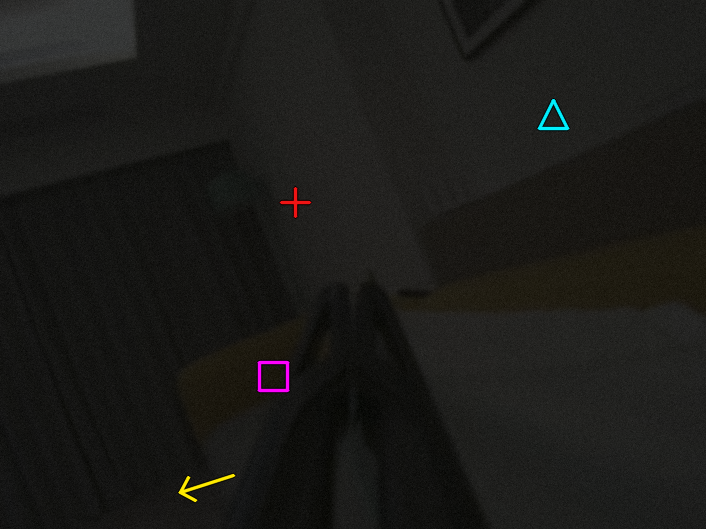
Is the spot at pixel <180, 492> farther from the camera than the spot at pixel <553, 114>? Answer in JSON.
{"result": true}
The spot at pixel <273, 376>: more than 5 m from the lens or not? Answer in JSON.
{"result": false}
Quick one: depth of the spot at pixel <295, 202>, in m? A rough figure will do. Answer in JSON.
{"result_m": 2.9}
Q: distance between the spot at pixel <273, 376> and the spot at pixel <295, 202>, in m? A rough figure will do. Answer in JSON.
{"result_m": 1.0}
